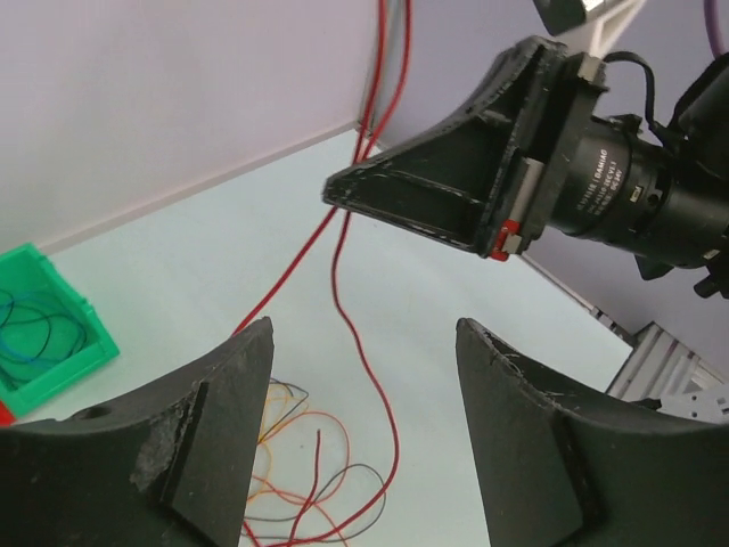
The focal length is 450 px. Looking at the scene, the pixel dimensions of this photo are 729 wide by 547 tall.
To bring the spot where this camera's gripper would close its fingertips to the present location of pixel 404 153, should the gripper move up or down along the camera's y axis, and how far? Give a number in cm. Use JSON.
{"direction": "up", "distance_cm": 7.8}

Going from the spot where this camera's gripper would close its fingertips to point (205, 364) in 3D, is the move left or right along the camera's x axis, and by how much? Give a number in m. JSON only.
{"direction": "left", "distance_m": 0.037}

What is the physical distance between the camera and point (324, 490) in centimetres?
52.5

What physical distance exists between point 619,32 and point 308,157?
74.3 centimetres

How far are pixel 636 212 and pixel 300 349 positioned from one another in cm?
49.2

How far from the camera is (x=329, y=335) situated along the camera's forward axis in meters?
0.656

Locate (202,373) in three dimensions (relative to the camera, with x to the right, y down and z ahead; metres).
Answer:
(-0.037, 0.021, 0.098)

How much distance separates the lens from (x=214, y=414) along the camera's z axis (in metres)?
0.094

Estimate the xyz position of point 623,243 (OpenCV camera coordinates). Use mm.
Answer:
(135, -18, 234)

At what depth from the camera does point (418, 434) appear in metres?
0.590

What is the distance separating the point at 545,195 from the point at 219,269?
577 mm

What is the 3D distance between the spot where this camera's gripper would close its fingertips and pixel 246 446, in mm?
52

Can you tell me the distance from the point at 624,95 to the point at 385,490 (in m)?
0.651

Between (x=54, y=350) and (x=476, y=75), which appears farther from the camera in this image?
(x=476, y=75)

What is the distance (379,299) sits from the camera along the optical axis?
28.09 inches

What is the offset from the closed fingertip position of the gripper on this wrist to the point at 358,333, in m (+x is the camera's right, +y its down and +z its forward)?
(-0.013, 0.066, 0.517)

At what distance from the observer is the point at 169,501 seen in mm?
73

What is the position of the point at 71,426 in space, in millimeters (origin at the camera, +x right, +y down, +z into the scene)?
(-44, 22, 65)

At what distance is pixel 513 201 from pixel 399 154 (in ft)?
0.193

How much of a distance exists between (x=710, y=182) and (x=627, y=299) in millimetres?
663

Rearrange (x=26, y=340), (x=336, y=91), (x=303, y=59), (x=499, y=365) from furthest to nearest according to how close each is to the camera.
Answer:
(x=336, y=91), (x=303, y=59), (x=26, y=340), (x=499, y=365)

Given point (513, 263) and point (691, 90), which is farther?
point (513, 263)

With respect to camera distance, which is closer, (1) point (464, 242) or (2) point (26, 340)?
(1) point (464, 242)

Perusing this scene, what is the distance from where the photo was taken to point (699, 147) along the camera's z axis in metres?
0.204

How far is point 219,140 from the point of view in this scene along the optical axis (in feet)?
2.527

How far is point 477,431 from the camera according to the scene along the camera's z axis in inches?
4.87

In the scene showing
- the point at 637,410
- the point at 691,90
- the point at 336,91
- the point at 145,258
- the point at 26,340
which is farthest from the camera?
the point at 336,91
